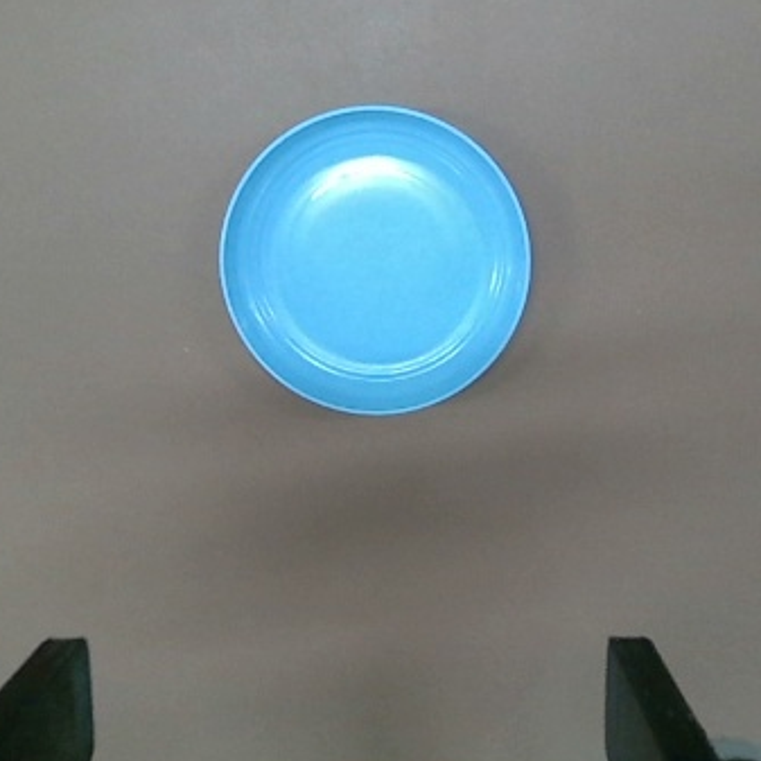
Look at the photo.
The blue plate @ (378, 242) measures 20 centimetres across.
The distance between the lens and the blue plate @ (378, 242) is 57 centimetres.
